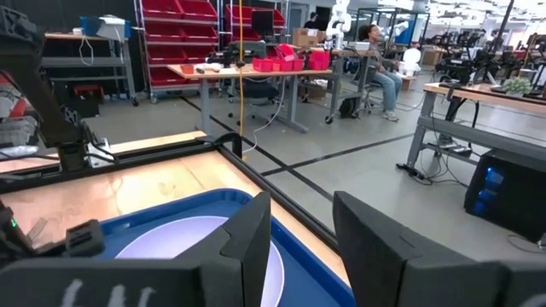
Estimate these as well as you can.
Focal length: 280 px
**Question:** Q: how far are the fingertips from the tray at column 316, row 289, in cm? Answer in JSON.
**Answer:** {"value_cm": 35.6}

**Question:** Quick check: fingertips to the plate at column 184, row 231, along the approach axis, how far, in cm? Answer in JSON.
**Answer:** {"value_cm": 31.0}

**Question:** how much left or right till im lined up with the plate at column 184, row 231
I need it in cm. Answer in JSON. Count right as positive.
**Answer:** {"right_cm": -17.0}

